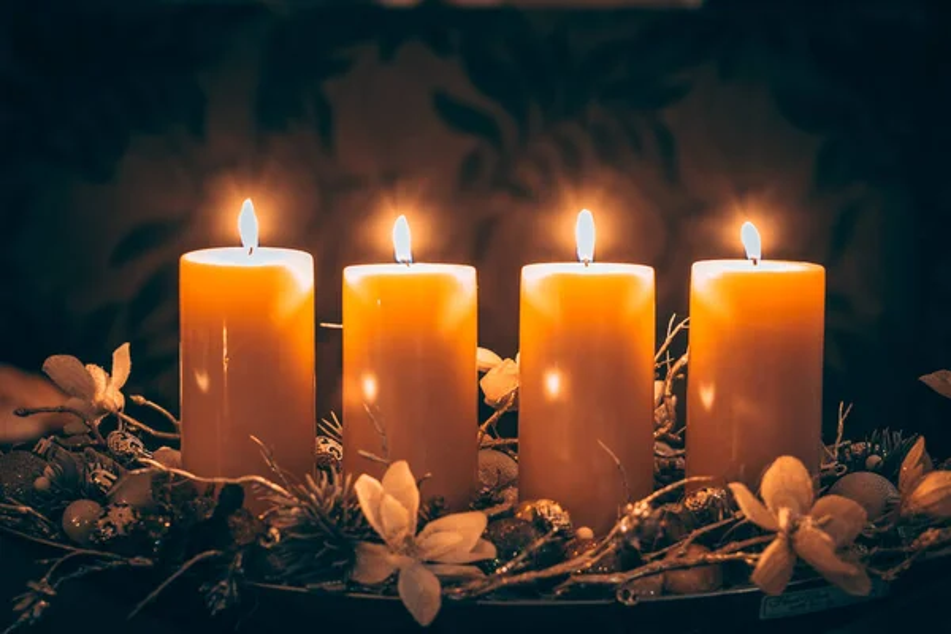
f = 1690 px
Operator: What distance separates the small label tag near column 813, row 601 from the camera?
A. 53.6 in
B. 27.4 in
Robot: B.
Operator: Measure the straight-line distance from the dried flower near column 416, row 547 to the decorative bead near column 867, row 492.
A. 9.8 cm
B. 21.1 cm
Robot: B.
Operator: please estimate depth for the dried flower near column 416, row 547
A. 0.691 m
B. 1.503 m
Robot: A.
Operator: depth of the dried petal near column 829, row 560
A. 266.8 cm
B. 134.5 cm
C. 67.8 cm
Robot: C.
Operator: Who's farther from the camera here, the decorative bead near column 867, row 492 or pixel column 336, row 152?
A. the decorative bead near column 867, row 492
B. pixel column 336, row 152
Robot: B.
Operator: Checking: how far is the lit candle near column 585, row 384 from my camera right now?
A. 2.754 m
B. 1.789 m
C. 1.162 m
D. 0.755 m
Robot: D.
